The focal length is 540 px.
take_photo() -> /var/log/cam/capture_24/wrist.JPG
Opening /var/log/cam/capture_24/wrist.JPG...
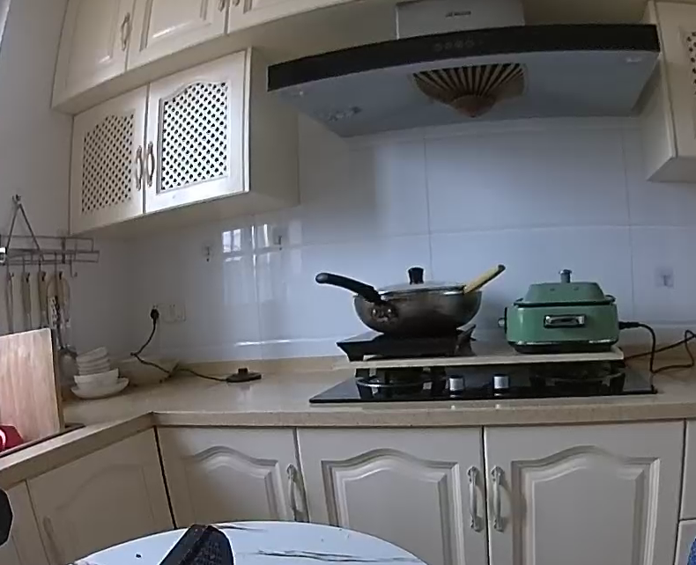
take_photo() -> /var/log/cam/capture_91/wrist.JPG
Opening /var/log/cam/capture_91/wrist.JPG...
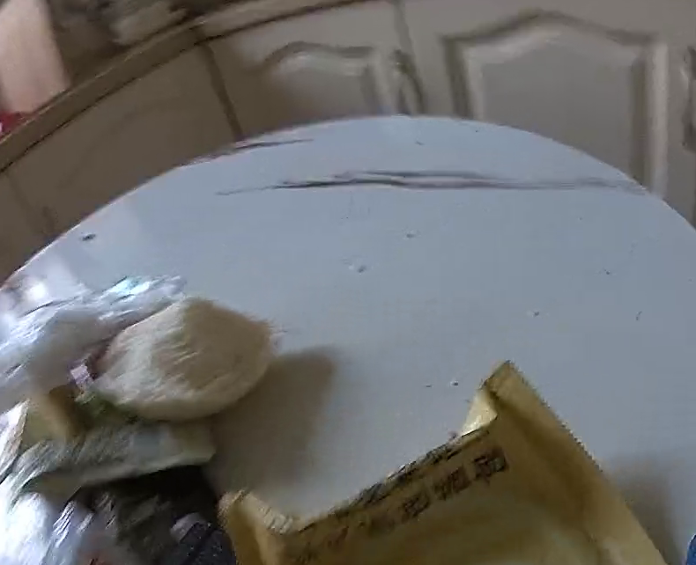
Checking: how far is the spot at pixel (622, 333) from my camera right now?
roughly 17 cm
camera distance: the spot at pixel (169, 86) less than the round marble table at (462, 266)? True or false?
false
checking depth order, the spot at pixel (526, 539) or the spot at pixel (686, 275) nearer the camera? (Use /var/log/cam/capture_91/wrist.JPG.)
the spot at pixel (526, 539)
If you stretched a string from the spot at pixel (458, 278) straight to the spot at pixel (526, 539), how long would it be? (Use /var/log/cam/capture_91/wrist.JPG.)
roughly 13 cm
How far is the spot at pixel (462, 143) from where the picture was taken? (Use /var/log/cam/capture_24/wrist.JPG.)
roughly 159 cm
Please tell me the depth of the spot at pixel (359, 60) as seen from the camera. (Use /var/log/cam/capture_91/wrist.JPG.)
roughly 79 cm
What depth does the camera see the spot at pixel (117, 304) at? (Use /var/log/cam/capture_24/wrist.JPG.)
roughly 190 cm
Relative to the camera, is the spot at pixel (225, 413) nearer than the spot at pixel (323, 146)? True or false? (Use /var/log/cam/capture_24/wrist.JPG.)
true
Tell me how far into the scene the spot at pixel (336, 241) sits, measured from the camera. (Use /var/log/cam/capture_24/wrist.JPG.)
roughly 171 cm
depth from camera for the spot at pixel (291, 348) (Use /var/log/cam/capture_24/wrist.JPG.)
roughly 175 cm
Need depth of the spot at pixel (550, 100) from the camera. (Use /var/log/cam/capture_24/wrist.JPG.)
roughly 135 cm
